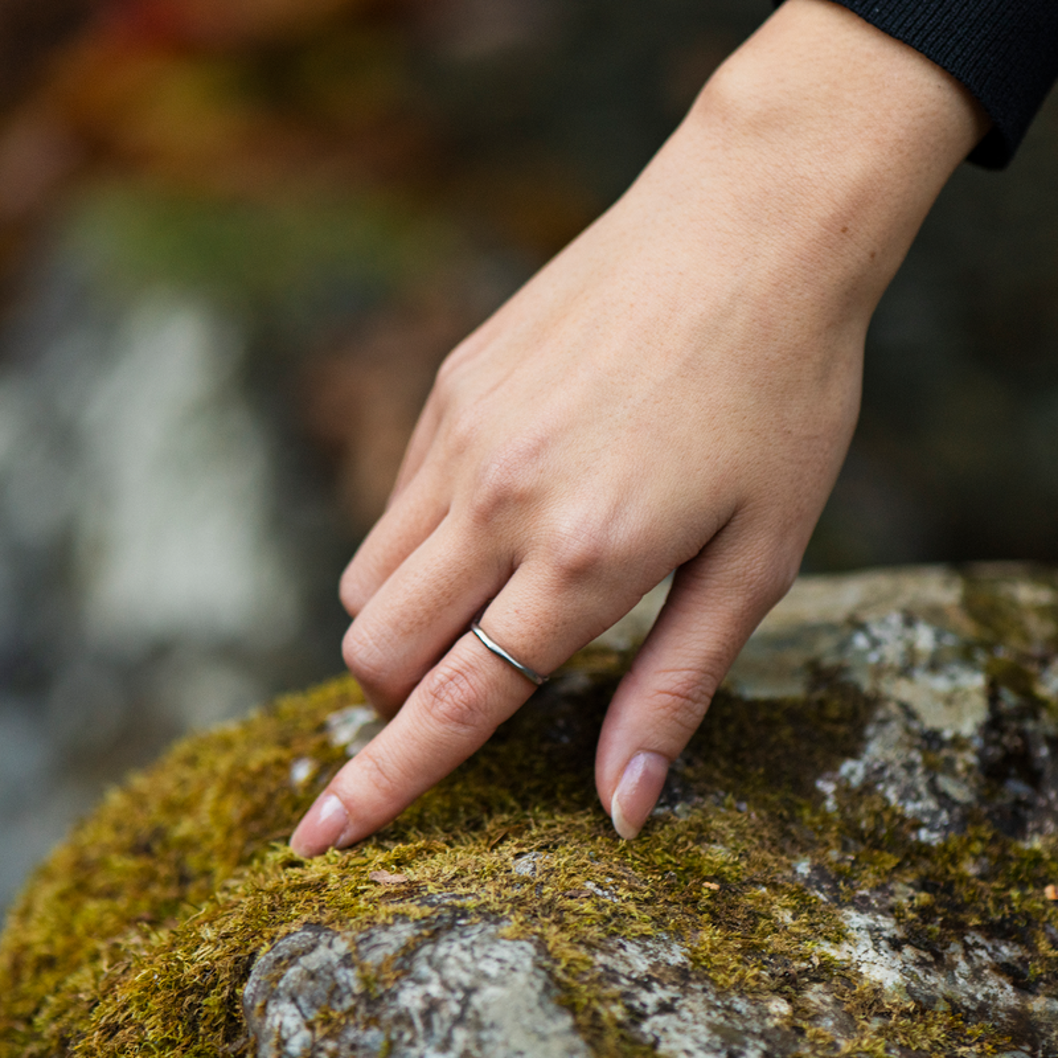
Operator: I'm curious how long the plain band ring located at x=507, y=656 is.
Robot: In real life, the plain band ring located at x=507, y=656 is about 1.8 cm long.
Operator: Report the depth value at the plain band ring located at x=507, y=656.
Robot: The plain band ring located at x=507, y=656 lies at roughly 24.1 cm from the camera.
